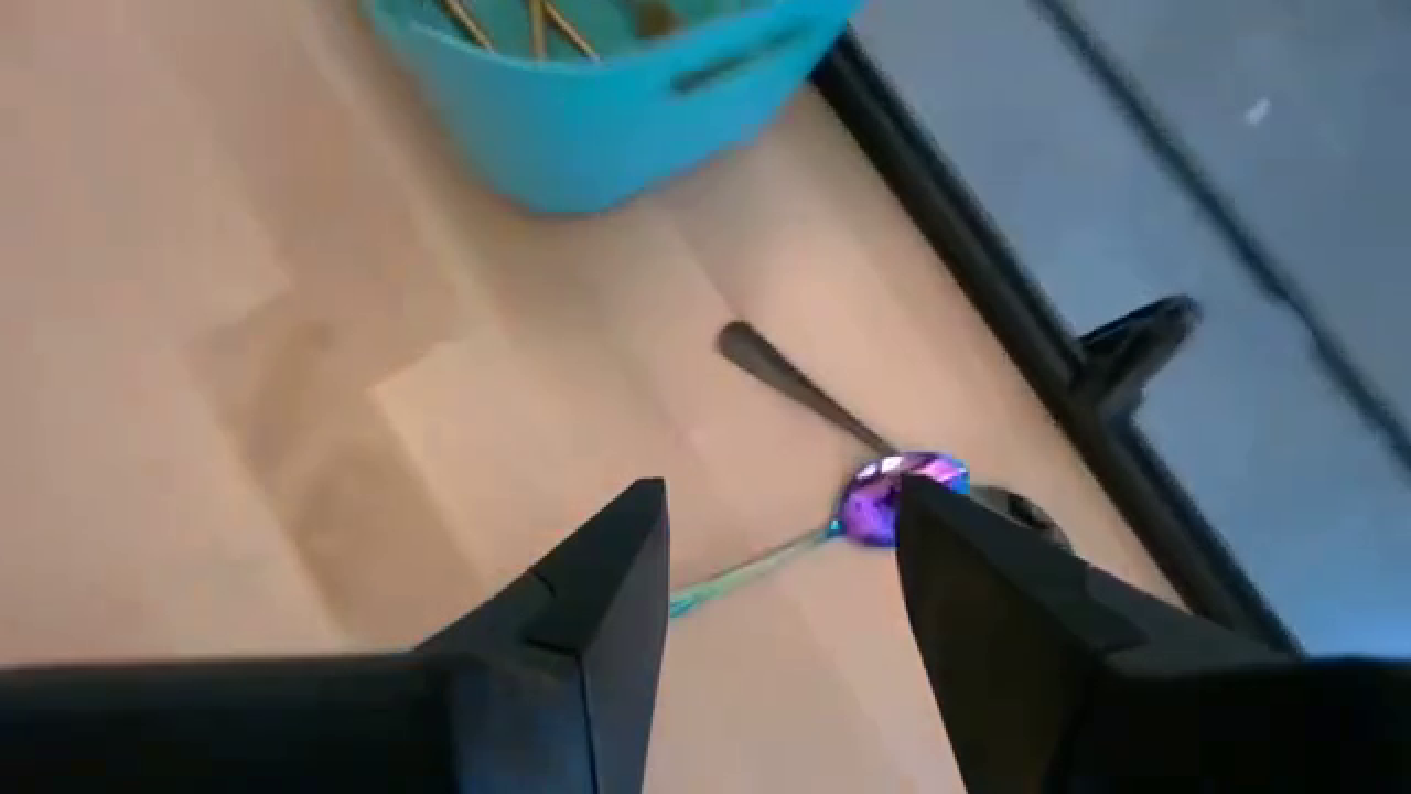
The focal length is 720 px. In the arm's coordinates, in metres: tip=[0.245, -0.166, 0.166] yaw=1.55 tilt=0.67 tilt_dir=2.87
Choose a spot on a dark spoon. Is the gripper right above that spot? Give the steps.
Dark spoon: pixel (805, 393)
Where the gripper would land: (643, 569)
Offset right in the image ~ 0.068 m
Offset up in the image ~ 0.073 m
Image right, in the arm's axes = (cos(yaw), sin(yaw)) = (cos(1.55), sin(1.55)) = (0.021, 1.000)
Image up, in the arm's axes = (-sin(yaw), cos(yaw)) = (-1.000, 0.021)
Move = offset right * image right + offset up * image up = 0.068 * (0.021, 1.000) + 0.073 * (-1.000, 0.021) = (-0.072, 0.070) m
Target = tip + move = (0.245, -0.166) + (-0.072, 0.070) = (0.173, -0.096) m
Length of the move = sqrt((-0.072)**2 + 0.070**2) = 0.100 m
Lined up (within 0.02 m)? 0.100 >= 0.02, so no
